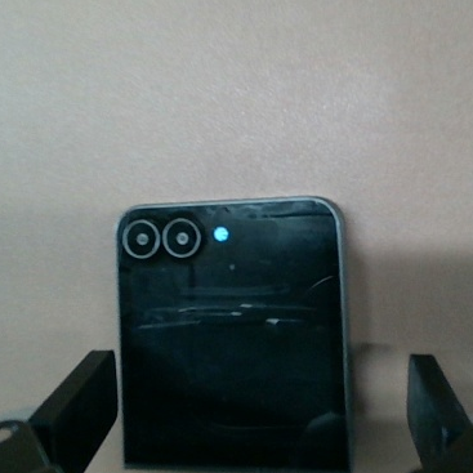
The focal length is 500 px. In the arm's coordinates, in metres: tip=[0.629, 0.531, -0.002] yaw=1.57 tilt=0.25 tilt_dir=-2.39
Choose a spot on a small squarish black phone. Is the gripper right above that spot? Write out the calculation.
Small squarish black phone: at (232, 337)
Where the gripper would land: (266, 366)
Offset right in the image ≈ -0.007 m
Offset up in the image ≈ 0.013 m
Image right, in the arm's axes = (cos(yaw), sin(yaw)) = (cos(1.57), sin(1.57)) = (0.001, 1.000)
Image up, in the arm's axes = (-sin(yaw), cos(yaw)) = (-1.000, 0.001)
Move = offset right * image right + offset up * image up = -0.007 * (0.001, 1.000) + 0.013 * (-1.000, 0.001) = (-0.013, -0.007) m
Goal = tip + move = (0.629, 0.531) + (-0.013, -0.007) = (0.616, 0.524) m
Distance to move = sqrt((-0.013)^2 + (-0.007)^2) = 0.015 m
Lined up (within 0.02 m)? 0.015 < 0.02, so yes
